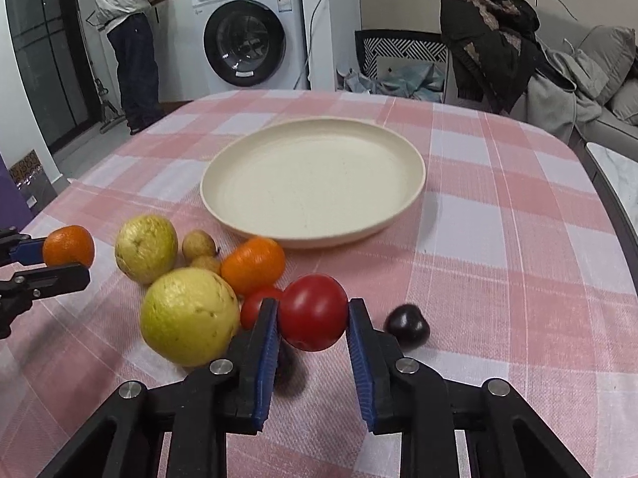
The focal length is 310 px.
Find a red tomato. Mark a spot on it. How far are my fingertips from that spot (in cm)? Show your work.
Where the fingertips would meet: at (314, 318), depth: about 12.9 cm
Red tomato: at (314, 312), depth: about 10.1 cm
Forward = object depth - fingertip depth = 10.1 - 12.9 = -2.8 cm
Right of the fingertips: about 0.0 cm
Down from the fingertips: about -1.0 cm
Distance = sqrt(forward^2 + right^2 + down^2) = sqrt((-2.8)^2 + 0.0^2 + (-1.0)^2) = 3.0 cm
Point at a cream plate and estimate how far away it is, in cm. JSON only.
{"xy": [313, 182], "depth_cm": 27.6}
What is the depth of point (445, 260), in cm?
20.0
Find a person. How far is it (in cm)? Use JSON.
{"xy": [129, 15], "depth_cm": 119.9}
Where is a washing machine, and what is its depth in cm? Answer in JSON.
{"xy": [248, 35], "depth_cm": 143.5}
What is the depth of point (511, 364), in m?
0.137
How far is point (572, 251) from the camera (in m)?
0.188
